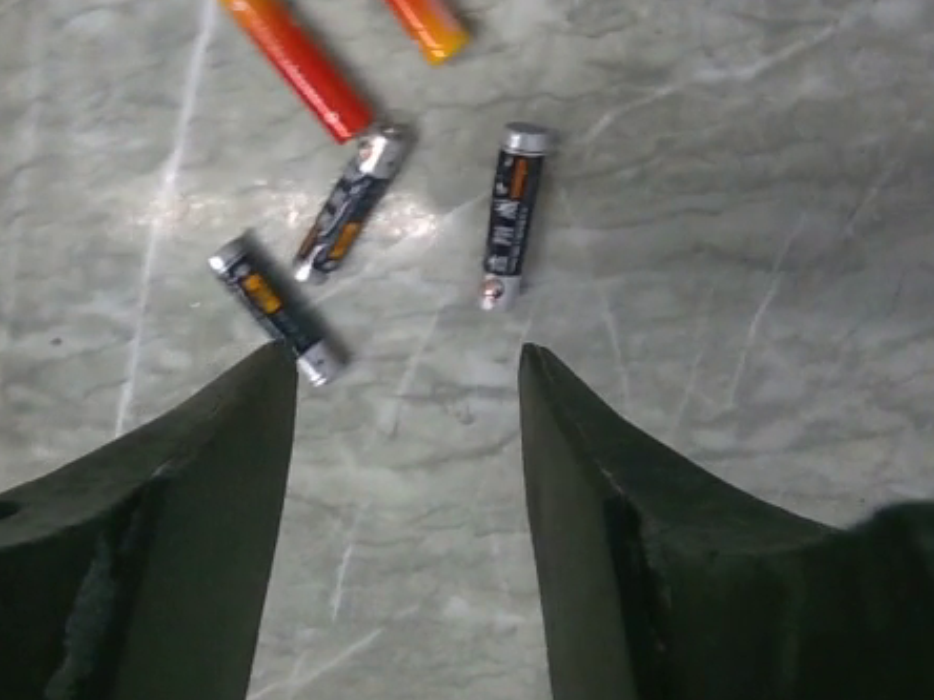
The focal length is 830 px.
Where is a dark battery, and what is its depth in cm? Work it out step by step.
Position in the image: (238, 263)
Edge pixels: (225, 244), (330, 378)
Span in the image = √((330 - 225)² + (378 - 244)²) = 170 px
True span ≈ 4.3 cm
Distance = focal length · true span / span in the image = 830 · 4.3 / 170 = 21.0 cm
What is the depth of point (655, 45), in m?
0.170
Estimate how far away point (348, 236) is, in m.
0.194
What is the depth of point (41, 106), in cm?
20.9
